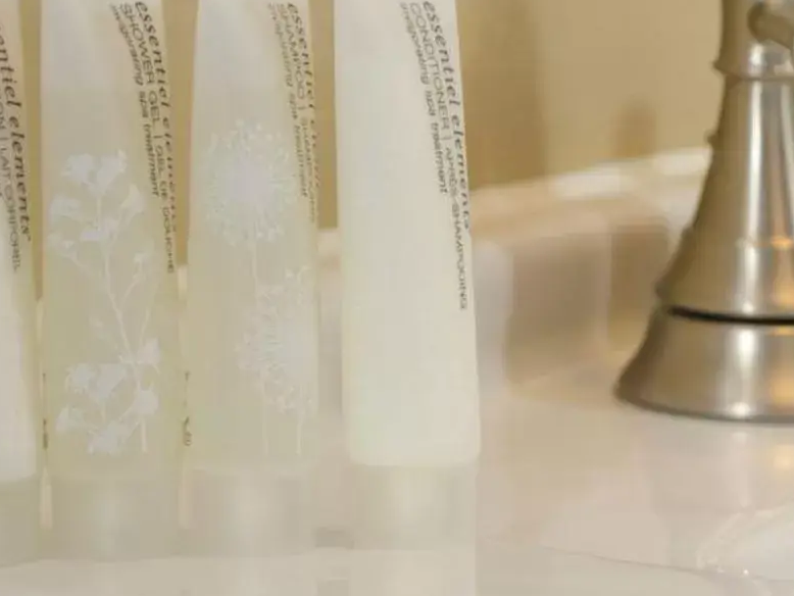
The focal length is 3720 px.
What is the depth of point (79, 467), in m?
0.650
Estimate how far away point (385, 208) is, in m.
0.677
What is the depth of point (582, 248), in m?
0.855
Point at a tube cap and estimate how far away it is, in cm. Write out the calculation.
Position in the image: (113, 516)
Opposite edges: (52, 518), (177, 514)
Apparent span = √((177 − 52)² + (518 − 514)²) = 125 px
Actual span ≈ 2.2 cm
Distance from the camera = focal length × actual span / apparent span = 3720 × 2.2 / 125 = 65.5 cm
